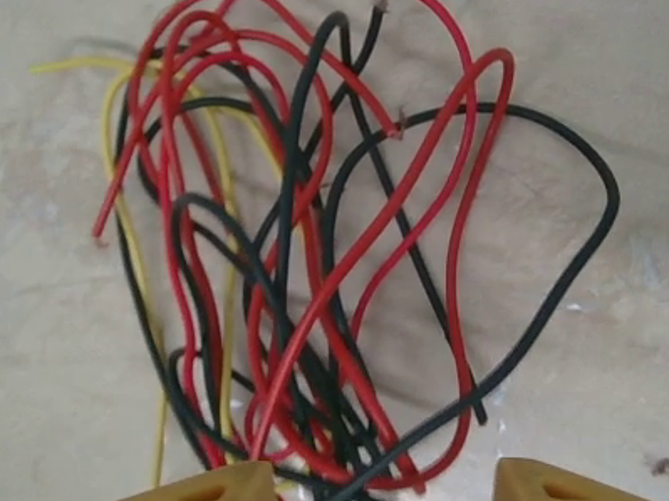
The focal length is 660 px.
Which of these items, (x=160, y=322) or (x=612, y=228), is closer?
(x=612, y=228)

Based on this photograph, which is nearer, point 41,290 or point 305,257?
point 305,257

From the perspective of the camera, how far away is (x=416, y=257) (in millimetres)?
207

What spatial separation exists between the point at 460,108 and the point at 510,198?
1.24 inches

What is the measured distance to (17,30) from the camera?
27.5cm

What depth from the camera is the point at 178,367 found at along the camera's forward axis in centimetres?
24.4

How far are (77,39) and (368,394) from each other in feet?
0.617

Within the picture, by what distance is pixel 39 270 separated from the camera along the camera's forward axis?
0.272 m

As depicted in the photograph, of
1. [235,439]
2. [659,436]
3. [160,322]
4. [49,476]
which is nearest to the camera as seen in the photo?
[659,436]

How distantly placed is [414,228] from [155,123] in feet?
0.330

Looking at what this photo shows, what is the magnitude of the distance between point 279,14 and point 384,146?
5.7 cm

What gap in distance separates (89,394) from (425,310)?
140 mm

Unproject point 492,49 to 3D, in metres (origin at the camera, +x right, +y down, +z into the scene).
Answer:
(0.048, -0.061, 0.199)

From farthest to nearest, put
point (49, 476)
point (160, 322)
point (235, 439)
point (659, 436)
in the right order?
point (49, 476) > point (160, 322) > point (235, 439) > point (659, 436)

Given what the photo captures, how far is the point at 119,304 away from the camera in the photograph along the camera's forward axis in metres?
0.256

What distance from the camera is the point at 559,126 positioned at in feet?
0.620

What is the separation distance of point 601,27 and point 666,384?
104 millimetres

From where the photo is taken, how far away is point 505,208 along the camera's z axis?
7.78 inches

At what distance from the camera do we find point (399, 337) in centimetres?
21.2

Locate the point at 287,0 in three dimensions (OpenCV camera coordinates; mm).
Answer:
(-16, -85, 226)

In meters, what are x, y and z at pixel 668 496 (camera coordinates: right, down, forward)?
(0.095, 0.070, 0.180)

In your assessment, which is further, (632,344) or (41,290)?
(41,290)

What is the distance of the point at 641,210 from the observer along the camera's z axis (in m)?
0.182
